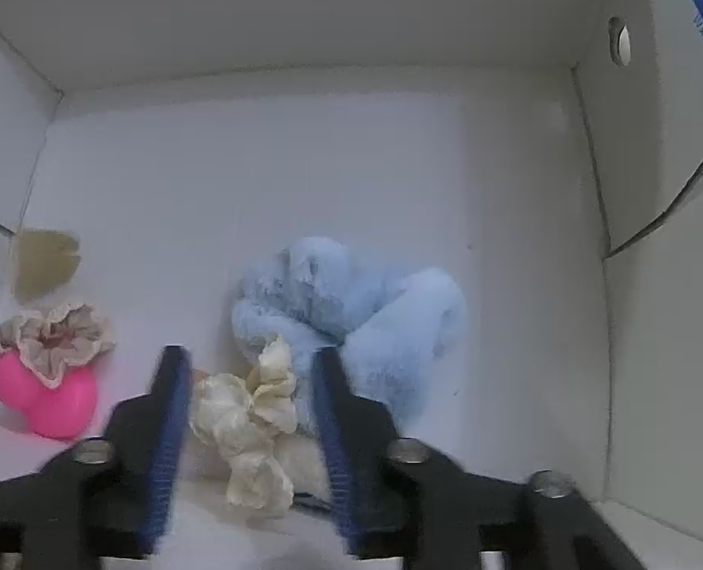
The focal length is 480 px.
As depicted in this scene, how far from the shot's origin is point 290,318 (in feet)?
0.581

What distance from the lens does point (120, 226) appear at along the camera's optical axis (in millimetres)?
229

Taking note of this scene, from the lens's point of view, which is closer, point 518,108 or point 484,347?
point 484,347

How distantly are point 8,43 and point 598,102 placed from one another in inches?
12.93

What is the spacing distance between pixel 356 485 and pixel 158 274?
0.566 ft

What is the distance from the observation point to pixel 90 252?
0.227m

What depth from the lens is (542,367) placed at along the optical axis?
0.625 feet

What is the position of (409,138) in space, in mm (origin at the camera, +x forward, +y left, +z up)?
(224, -29, 70)

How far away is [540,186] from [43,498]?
0.714ft

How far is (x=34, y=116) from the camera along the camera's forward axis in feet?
0.788

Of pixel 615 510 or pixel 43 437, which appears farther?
pixel 43 437

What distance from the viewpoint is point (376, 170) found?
0.727 ft

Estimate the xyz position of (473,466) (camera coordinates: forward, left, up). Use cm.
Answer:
(18.2, -5.1, -7.3)

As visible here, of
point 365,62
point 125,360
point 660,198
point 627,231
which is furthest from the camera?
point 365,62

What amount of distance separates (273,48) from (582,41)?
0.164 metres

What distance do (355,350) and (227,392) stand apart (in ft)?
0.139

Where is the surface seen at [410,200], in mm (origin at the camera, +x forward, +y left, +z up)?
(215, -27, 38)

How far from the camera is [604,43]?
18.5 centimetres

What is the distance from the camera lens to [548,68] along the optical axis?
0.225m

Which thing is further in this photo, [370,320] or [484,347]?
[484,347]

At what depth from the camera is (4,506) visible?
0.197 feet

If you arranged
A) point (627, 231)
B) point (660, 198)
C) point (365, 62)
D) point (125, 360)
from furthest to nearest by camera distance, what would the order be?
point (365, 62)
point (125, 360)
point (627, 231)
point (660, 198)

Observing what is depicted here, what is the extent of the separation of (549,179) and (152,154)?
0.676 ft
